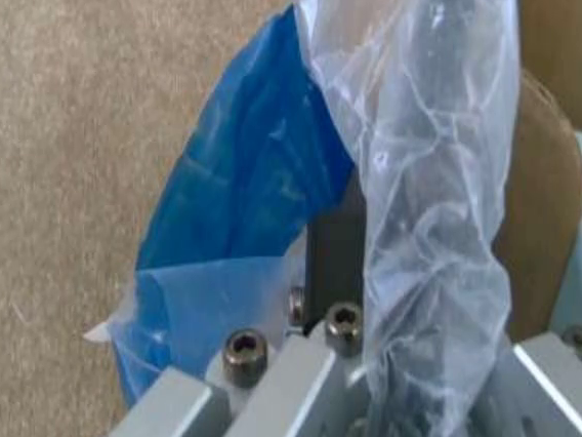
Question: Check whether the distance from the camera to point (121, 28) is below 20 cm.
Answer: Nope

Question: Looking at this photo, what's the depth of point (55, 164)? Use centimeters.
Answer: 42.8 cm

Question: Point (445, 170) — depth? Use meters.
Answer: 0.096 m

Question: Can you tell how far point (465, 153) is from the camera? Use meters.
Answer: 0.096 m

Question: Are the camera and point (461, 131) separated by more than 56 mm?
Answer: Yep

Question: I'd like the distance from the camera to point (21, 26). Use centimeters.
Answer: 46.2 cm

